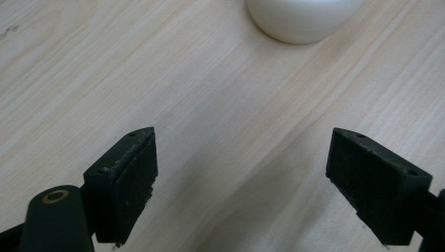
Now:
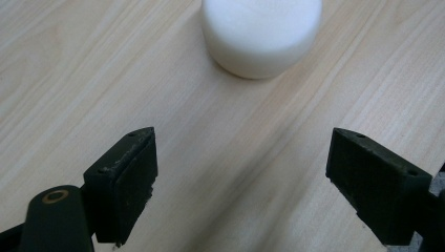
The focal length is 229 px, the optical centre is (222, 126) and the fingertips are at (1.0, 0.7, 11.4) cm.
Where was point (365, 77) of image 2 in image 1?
[409, 51]
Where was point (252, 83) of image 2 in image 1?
[291, 49]
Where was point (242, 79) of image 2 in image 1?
[282, 43]
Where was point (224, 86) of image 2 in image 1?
[260, 51]
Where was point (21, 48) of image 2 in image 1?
[57, 0]
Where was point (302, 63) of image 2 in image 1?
[350, 26]
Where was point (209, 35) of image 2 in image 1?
out of view
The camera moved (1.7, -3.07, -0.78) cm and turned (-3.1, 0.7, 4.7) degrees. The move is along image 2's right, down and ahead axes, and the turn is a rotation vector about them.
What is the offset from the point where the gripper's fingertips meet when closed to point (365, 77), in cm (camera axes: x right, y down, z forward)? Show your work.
Same point in image 1: (409, 51)
Lens distortion: small
Without the rotation = (409, 51) rotated by (3.1, -0.7, -4.7) degrees = (401, 23)
Disparity in y = 23 - 77 = -54 px
Pixels from centre = 23 - 126 = -103 px
Depth = (focal length · move down - pixels from centre · move ahead) / disparity = (229 · (-3.07) - (-103) · (-0.78)) / (-54) = (-703.03 - 80.34) / (-54) = -783.37 / (-54) = 14.5 cm
Right of the camera = (x - centre x) · depth / focal length = (365 - 222) · 14.5 / 229 = 9.1 cm
Down from the camera = (y - centre y) · depth / focal length = (77 - 126) · 14.5 / 229 = -3.1 cm
From the fingertips = (right, down, depth) - fingertips = (9.1, -3.1, 14.5) - (1.0, 0.7, 11.4) = (8.1, -3.8, 3.1) cm
Between the fingers? no
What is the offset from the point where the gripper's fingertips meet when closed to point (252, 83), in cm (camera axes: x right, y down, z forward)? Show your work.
Same point in image 1: (291, 49)
Lens distortion: small
Without the rotation = (291, 49) rotated by (3.1, -0.7, -4.7) degrees = (282, 30)
Disparity in y = 30 - 83 = -53 px
Pixels from centre = 30 - 126 = -96 px
Depth = (focal length · move down - pixels from centre · move ahead) / disparity = (229 · (-3.07) - (-96) · (-0.78)) / (-53) = (-703.03 - 74.88) / (-53) = -777.91 / (-53) = 14.7 cm
Right of the camera = (x - centre x) · depth / focal length = (252 - 222) · 14.7 / 229 = 1.9 cm
Down from the camera = (y - centre y) · depth / focal length = (83 - 126) · 14.7 / 229 = -2.8 cm
From the fingertips = (right, down, depth) - fingertips = (1.9, -2.8, 14.7) - (1.0, 0.7, 11.4) = (0.9, -3.5, 3.3) cm
Between the fingers? no
